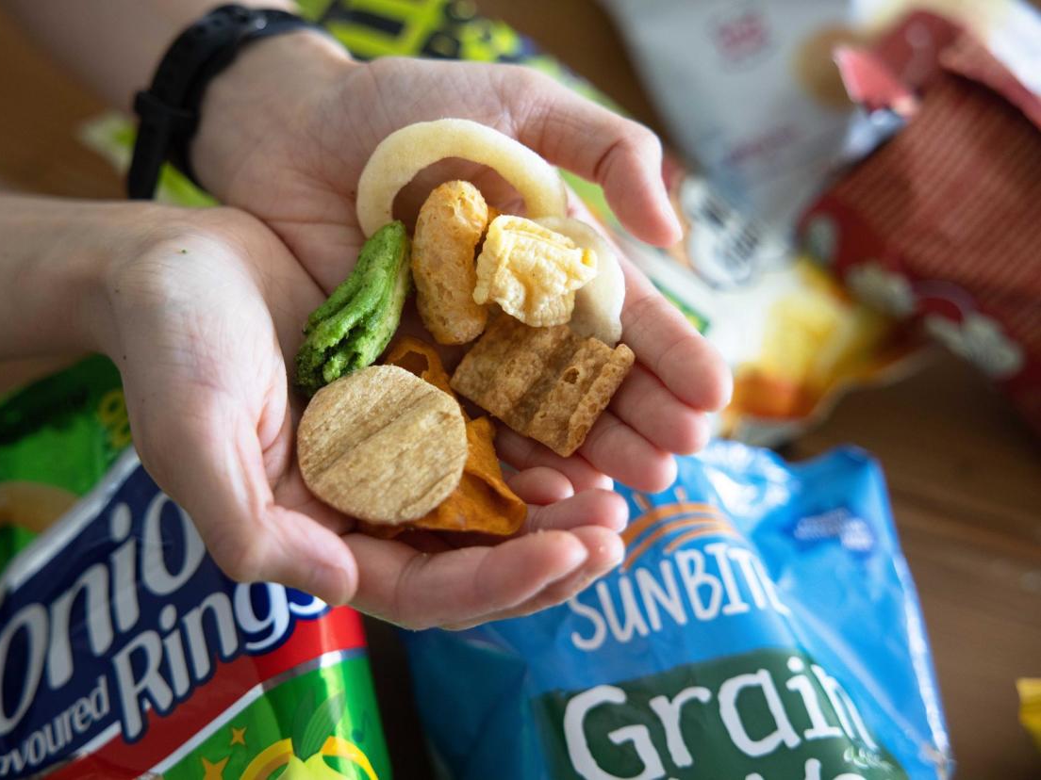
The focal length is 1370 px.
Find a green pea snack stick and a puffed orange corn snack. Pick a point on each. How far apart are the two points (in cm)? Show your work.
Green pea snack stick: pixel (357, 313), depth ≈ 36.0 cm
Puffed orange corn snack: pixel (449, 262), depth ≈ 37.0 cm
Offset in the image plane ≈ 2.8 cm
Depth offset = 37.0 - 36.0 = 1.0 cm
Total distance = √(offset in the image plane² + depth offset²) = √(2.8² + 1.0²) = 3.0 cm
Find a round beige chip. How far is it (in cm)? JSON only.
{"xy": [382, 446], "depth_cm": 35.2}
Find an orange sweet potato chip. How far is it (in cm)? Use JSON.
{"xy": [479, 468], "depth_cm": 35.2}
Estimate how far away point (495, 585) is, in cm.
31.1
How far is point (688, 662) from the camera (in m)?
0.38
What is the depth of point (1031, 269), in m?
0.48
